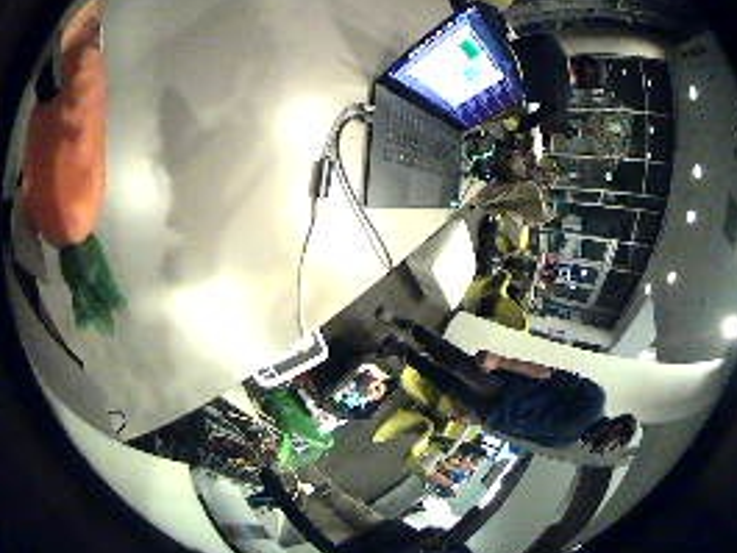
[request] Range to point (415, 337)?
A) 152.6 cm
B) 92.6 cm
[reply] A
[request] Range to the laptop at (429, 109)?
A) 37.7 cm
B) 12.7 cm
C) 21.9 cm
[reply] A
[request] Range to point (326, 284)?
A) 24.3 cm
B) 15.6 cm
C) 37.8 cm
[reply] C
[request] Range to point (404, 312)?
A) 176.0 cm
B) 287.8 cm
[reply] A
[request] Range to point (215, 354)?
A) 15.7 cm
B) 28.3 cm
[reply] B
[request] Range to point (279, 131)?
A) 10.4 cm
B) 35.4 cm
C) 15.6 cm
D) 23.5 cm
[reply] D
